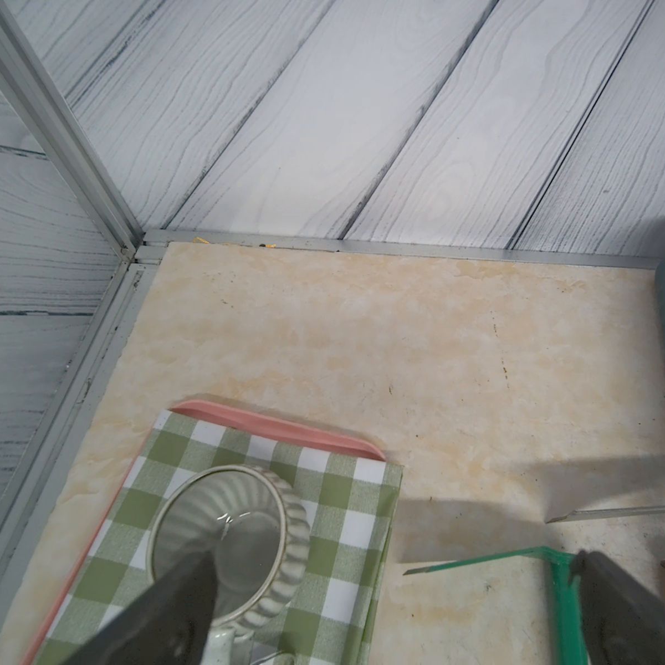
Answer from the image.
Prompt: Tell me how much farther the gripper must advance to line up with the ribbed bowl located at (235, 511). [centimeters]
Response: 15.1 centimeters

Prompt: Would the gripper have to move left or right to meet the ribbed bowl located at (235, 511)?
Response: left

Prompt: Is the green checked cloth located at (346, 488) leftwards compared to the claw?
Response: yep

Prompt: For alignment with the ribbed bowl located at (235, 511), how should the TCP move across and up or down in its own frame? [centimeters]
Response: left 11.8 centimeters, down 15.6 centimeters

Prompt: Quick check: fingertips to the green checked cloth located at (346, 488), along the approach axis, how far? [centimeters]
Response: 16.6 centimeters

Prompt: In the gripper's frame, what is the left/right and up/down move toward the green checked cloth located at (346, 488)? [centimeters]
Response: left 3.0 centimeters, down 14.9 centimeters

